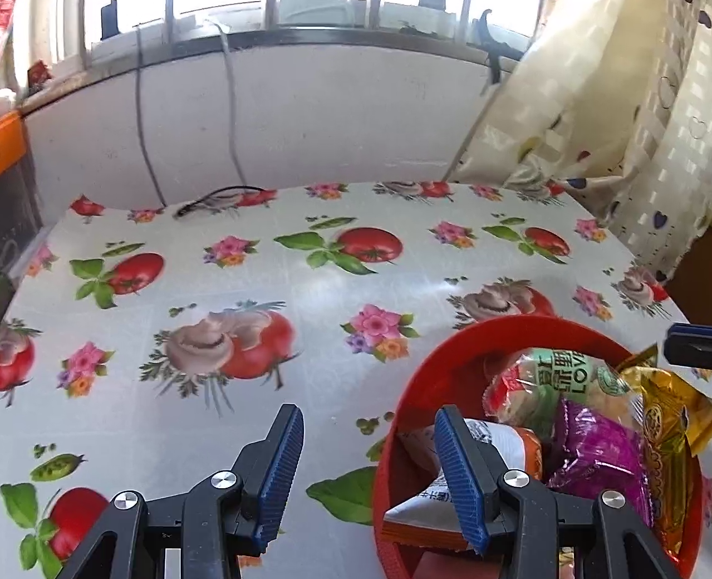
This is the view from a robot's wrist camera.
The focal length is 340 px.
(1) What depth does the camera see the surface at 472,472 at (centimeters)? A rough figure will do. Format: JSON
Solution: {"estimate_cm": 7}
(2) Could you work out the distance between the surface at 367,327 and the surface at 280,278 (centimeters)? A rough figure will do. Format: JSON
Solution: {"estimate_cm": 9}
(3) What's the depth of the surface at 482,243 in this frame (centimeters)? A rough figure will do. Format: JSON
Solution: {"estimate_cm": 38}
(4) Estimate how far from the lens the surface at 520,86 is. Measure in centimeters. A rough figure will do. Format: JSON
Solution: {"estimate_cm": 41}
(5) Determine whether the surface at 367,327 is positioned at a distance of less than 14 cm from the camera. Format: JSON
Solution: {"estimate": false}
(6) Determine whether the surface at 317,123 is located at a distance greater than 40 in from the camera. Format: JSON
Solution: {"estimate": false}
